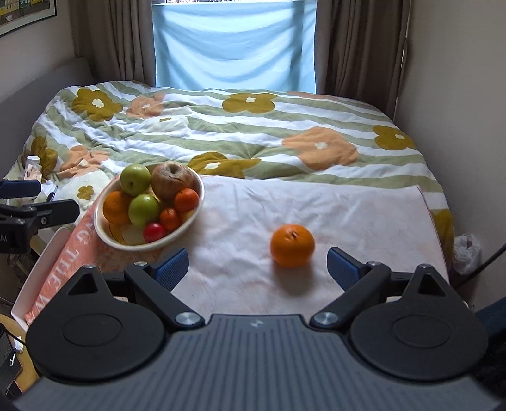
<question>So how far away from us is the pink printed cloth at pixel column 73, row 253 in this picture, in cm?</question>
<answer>The camera is 30.0 cm from the pink printed cloth at pixel column 73, row 253.</answer>
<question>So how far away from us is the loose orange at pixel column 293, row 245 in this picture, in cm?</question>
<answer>The camera is 29.1 cm from the loose orange at pixel column 293, row 245.</answer>
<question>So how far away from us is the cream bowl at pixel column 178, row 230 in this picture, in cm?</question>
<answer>The camera is 31.4 cm from the cream bowl at pixel column 178, row 230.</answer>
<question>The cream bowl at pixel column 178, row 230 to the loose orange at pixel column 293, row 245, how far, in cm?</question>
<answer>15.7 cm or so.</answer>
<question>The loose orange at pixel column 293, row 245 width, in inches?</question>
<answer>The loose orange at pixel column 293, row 245: about 2.3 in.</answer>
